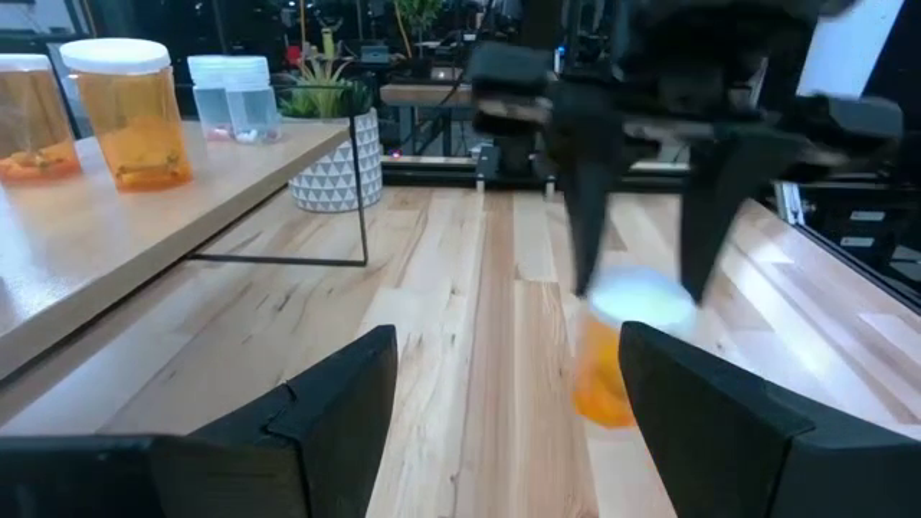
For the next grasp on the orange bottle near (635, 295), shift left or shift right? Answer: Right.
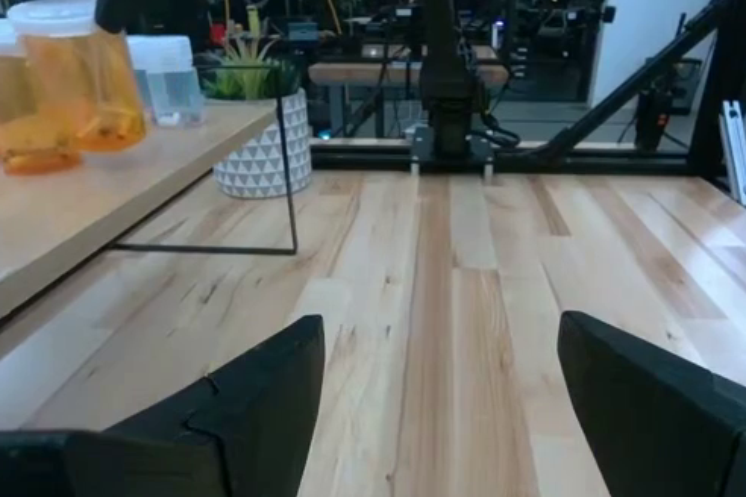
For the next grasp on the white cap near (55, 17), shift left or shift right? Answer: Left.
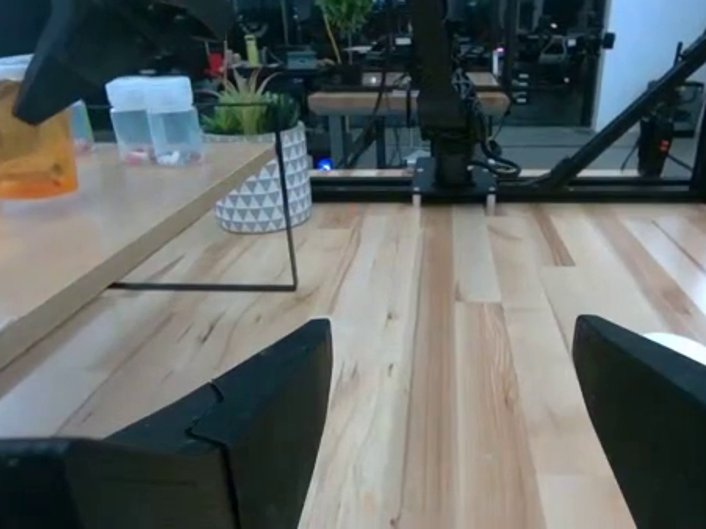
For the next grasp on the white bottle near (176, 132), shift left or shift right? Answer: Left.
